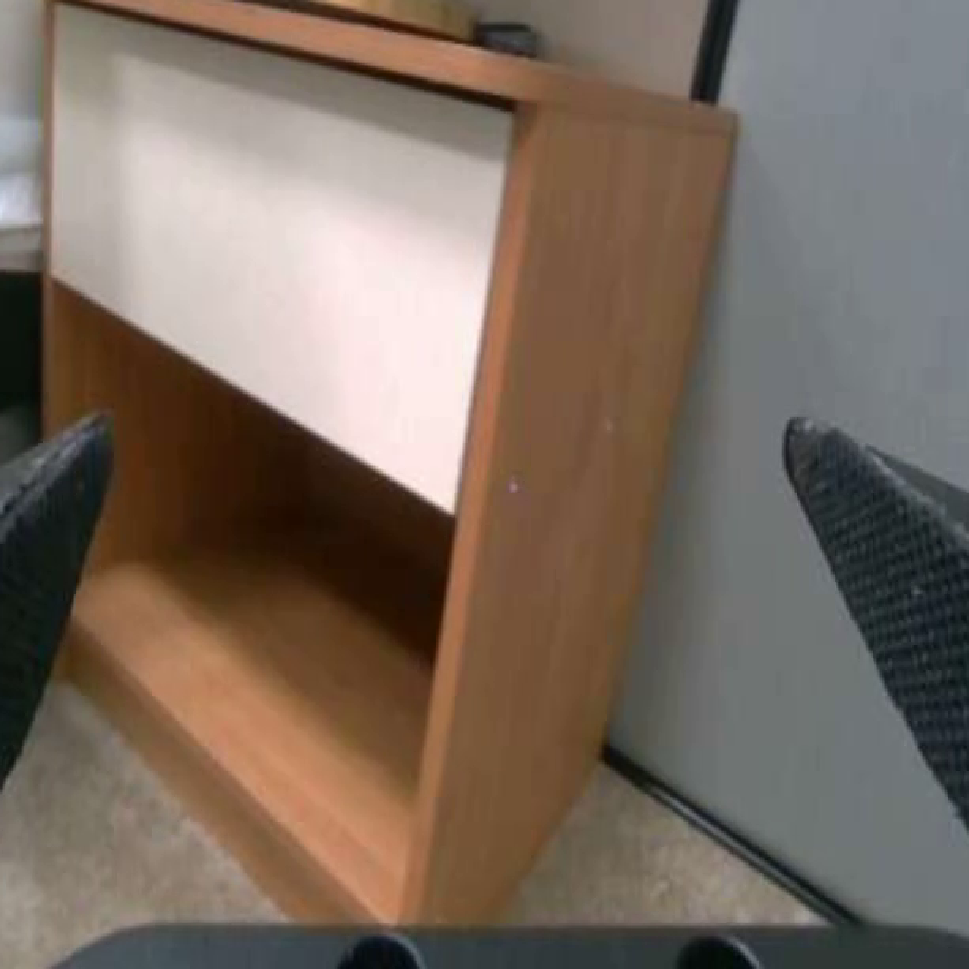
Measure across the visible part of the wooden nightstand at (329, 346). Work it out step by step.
Actual span ≈ 44.7 cm
Endpoints: (232, 850), (390, 31)
Span in the image = √((390 - 232)² + (850 - 31)²) = 834 px
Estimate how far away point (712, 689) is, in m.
0.619
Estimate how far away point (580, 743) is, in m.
0.625
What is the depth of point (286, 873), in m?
0.523
